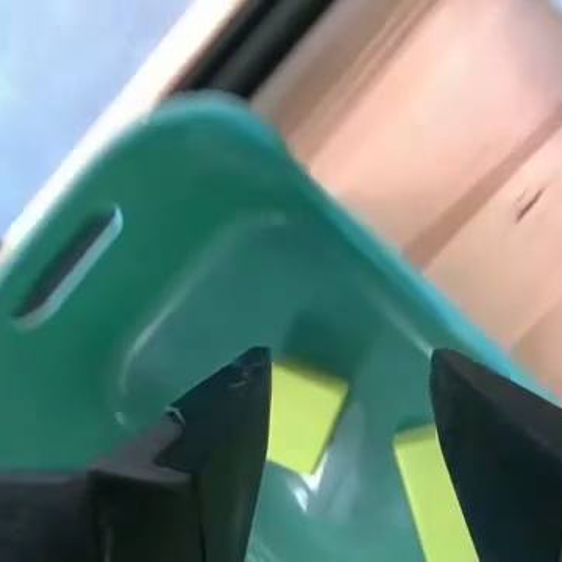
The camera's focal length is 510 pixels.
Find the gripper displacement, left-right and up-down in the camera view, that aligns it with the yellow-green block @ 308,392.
Left 1.2 cm, down 4.0 cm
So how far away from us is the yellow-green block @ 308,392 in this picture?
17.6 cm
